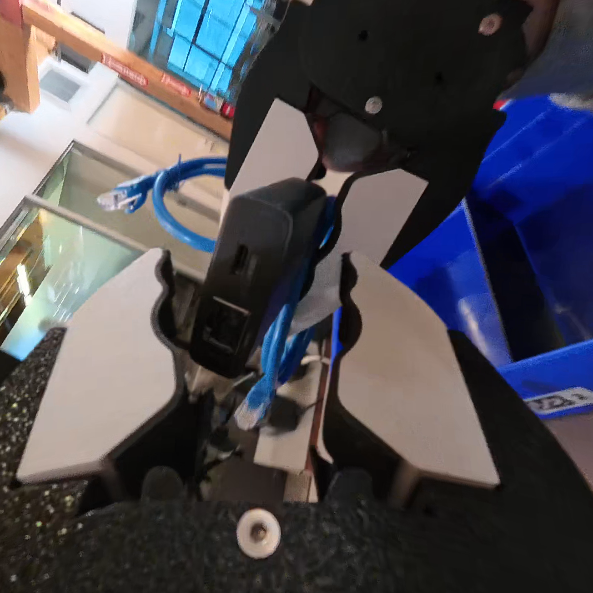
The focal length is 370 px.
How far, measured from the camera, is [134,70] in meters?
3.175

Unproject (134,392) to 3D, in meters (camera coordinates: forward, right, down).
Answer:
(0.071, -0.033, 0.019)

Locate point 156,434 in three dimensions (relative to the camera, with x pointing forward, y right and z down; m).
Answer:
(0.066, -0.026, 0.025)

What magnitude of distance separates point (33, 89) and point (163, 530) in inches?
201.17

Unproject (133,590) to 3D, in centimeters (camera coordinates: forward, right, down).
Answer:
(4.4, -2.0, 3.5)

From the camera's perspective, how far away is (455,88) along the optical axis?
132 mm

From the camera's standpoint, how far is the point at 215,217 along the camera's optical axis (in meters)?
4.775

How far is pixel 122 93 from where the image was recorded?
457.6 centimetres

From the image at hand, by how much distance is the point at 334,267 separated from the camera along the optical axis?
0.158 meters

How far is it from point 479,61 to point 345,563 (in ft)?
0.493

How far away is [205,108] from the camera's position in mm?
3429

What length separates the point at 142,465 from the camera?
0.216 feet

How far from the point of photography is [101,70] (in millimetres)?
4452

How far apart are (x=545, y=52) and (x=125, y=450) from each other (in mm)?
222

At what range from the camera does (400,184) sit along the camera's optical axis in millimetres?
146
